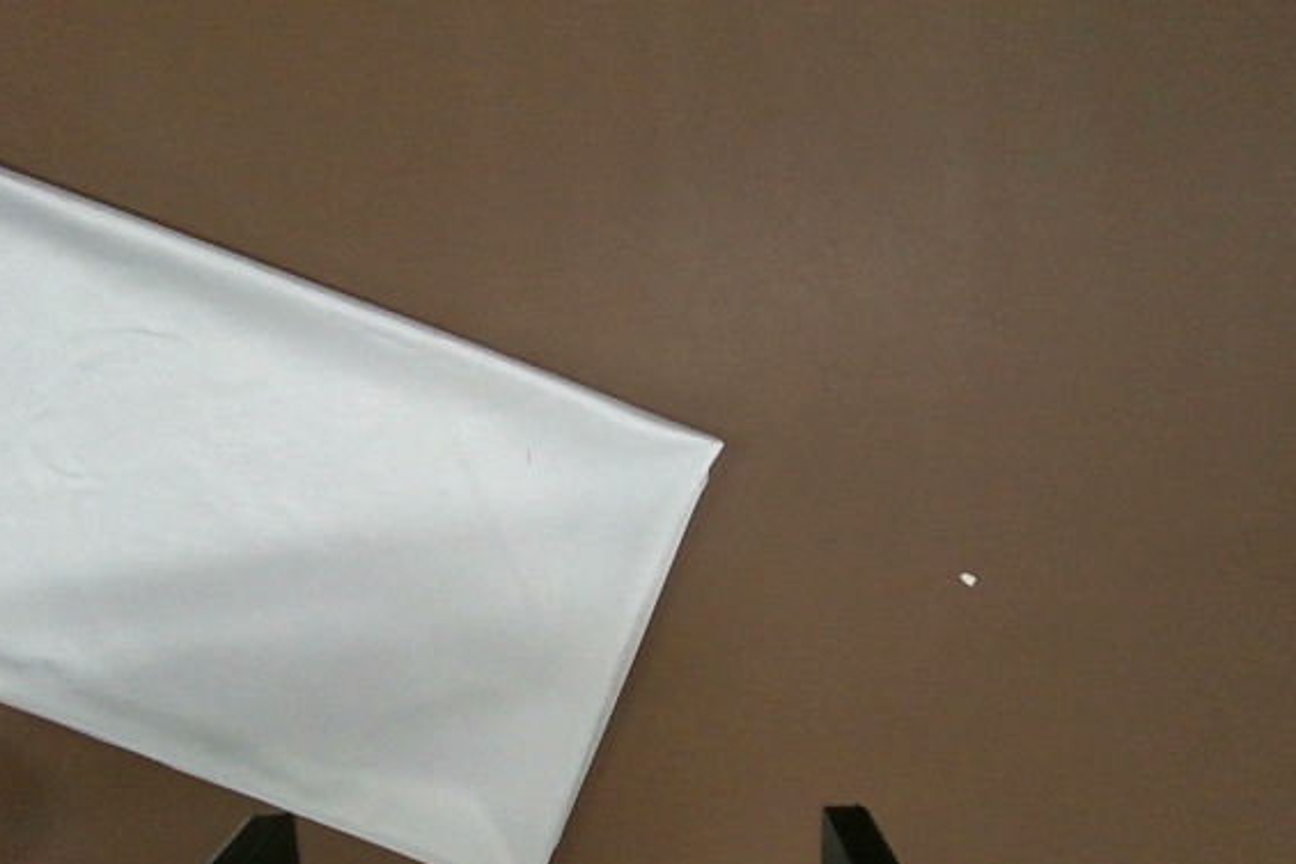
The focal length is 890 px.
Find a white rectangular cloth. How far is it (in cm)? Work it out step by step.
Position in the image: (299, 546)
Edge pixels: (123, 745), (303, 282)
Size in pixels = √((303 - 123)² + (745 - 282)²) = 497 px
Physical size ≈ 34.8 cm
Depth = focal length × physical size / size in pixels = 890 × 34.8 / 497 = 62.3 cm
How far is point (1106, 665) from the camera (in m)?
0.596
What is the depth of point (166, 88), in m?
0.573
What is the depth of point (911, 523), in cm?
58.9
